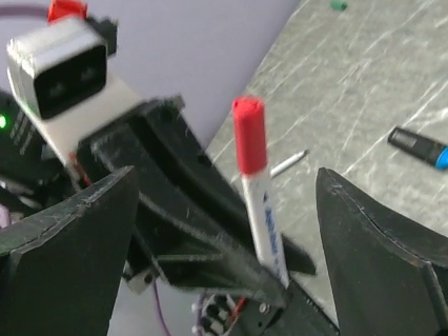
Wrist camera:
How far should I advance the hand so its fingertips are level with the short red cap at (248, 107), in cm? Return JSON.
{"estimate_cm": 2.2}
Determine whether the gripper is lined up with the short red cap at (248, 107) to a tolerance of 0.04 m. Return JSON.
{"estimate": true}
